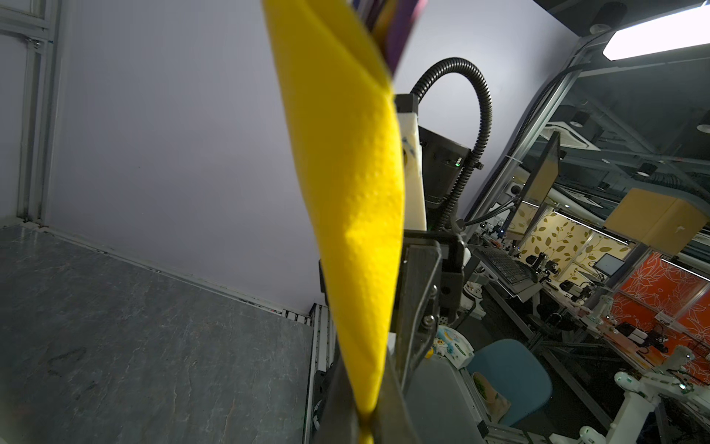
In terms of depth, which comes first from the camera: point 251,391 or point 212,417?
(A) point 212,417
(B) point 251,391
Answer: (A) point 212,417
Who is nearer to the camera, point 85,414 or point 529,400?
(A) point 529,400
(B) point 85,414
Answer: (B) point 85,414
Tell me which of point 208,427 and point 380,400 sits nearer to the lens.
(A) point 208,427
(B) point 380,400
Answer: (B) point 380,400
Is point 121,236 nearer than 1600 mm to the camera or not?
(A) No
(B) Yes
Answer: (B) Yes
